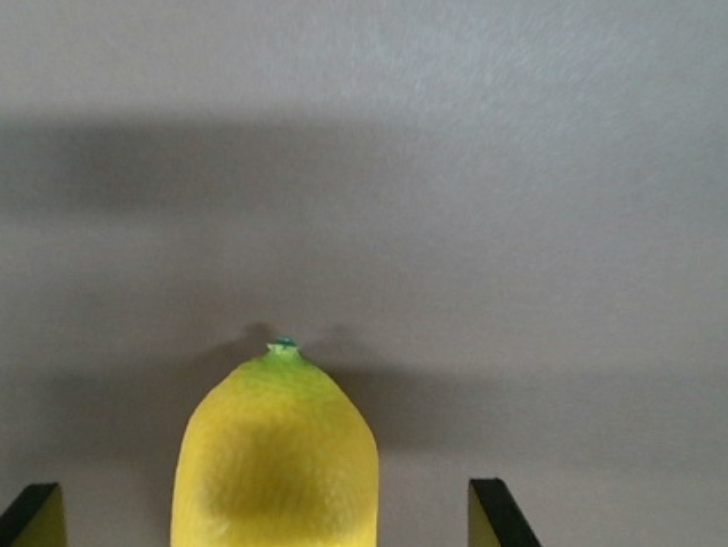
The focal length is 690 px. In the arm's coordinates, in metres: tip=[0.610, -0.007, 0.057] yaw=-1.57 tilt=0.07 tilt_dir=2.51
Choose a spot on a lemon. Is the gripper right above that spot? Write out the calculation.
Lemon: at (276, 499)
Spot straight below the gripper: (273, 458)
Gap right in the image ~ 0.000 m
Gap up in the image ~ -0.009 m
Image right, in the arm's axes = (cos(yaw), sin(yaw)) = (cos(-1.57), sin(-1.57)) = (0.001, -1.000)
Image up, in the arm's axes = (-sin(yaw), cos(yaw)) = (1.000, 0.001)
Move = gap right * image right + gap up * image up = 0.000 * (0.001, -1.000) + (-0.009) * (1.000, 0.001) = (-0.009, 0.000) m
New position = tip + move = (0.610, -0.007) + (-0.009, 0.000) = (0.601, -0.007) m
Distance to move = sqrt((-0.009)**2 + 0.000**2) = 0.009 m
Lined up (within 0.02 m)? 0.009 < 0.02, so yes
